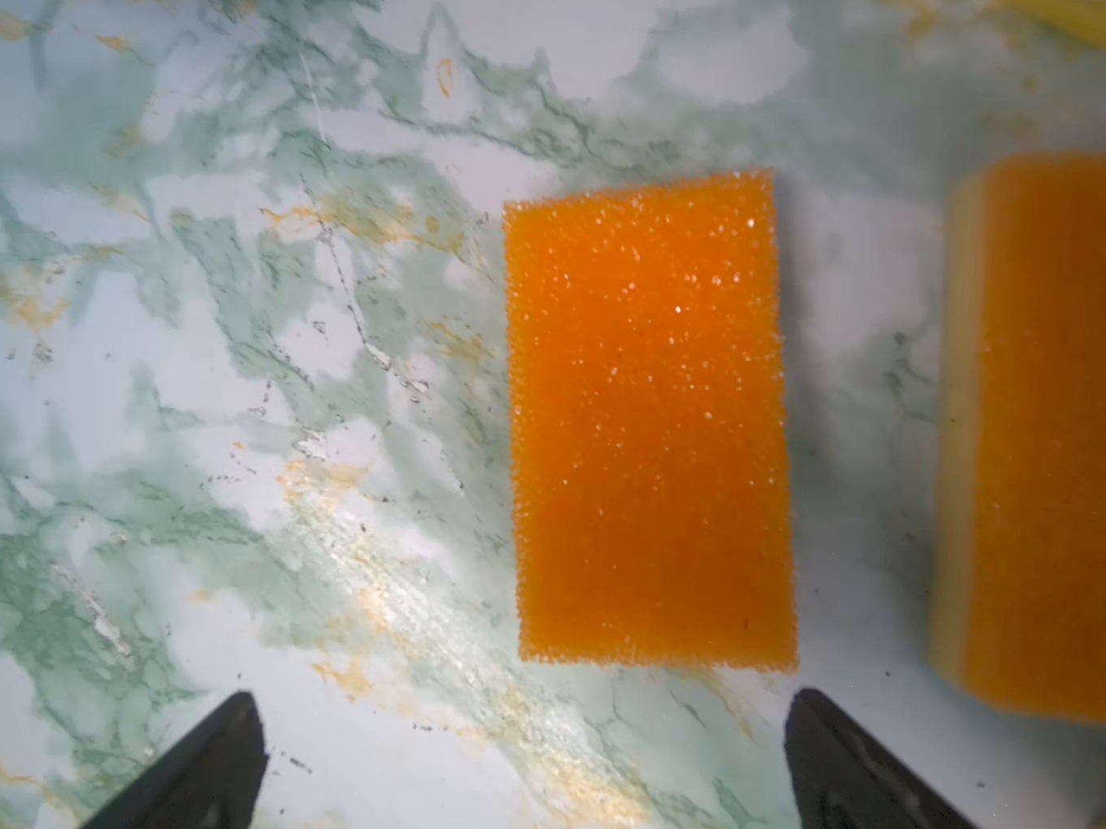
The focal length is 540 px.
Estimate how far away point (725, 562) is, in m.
0.136
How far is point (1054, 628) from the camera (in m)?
0.123
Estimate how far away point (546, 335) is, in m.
0.150
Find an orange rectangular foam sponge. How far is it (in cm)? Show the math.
Pixel: (643, 282)
Endpoints: (512, 433), (784, 420)
Apparent span = sqrt((784 - 512)**2 + (433 - 420)**2) = 272 px
Actual span ~ 6.9 cm
Depth = focal length * actual span / apparent span = 540 * 6.9 / 272 = 13.7 cm
